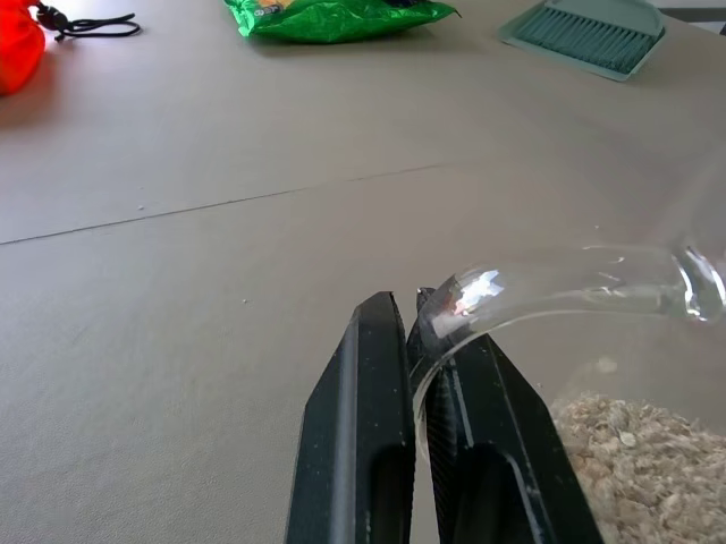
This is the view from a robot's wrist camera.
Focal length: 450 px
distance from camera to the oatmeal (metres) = 0.13
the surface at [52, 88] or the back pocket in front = not in frame
